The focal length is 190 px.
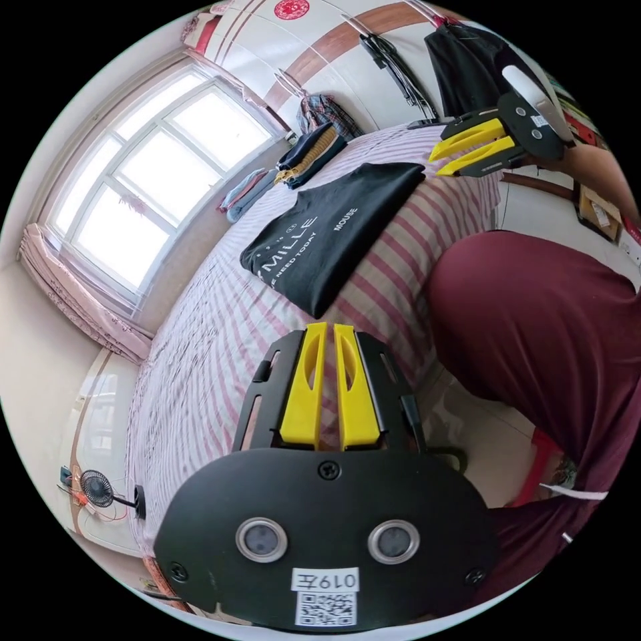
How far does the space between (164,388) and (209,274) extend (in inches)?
26.73

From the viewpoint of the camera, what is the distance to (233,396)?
25.6cm

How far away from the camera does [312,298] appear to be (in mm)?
231

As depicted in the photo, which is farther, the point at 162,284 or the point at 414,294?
the point at 162,284

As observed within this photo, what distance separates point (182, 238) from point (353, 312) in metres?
2.322

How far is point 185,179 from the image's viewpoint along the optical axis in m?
1.481

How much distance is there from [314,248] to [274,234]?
24.5 cm

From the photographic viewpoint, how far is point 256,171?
1353 millimetres

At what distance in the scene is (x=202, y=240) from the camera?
1.729m

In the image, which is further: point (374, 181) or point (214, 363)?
point (214, 363)

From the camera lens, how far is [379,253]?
233 millimetres

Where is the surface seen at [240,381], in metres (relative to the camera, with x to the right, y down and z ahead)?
(-0.126, 0.087, 0.261)

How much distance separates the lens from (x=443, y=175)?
23.8cm

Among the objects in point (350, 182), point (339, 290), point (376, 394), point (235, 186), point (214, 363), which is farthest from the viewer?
point (235, 186)

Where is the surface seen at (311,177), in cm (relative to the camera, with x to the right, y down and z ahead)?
(-5.5, -68.1, 71.8)

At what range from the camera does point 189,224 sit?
1.597 m

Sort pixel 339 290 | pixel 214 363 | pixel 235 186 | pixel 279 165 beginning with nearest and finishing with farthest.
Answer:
pixel 339 290 < pixel 214 363 < pixel 279 165 < pixel 235 186

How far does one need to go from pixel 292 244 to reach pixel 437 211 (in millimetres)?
274

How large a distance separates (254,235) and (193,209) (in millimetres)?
1790

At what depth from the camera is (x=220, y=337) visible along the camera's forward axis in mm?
411

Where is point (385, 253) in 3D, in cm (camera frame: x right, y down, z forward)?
(8.3, -9.4, 23.4)

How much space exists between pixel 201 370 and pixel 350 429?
18.44 inches
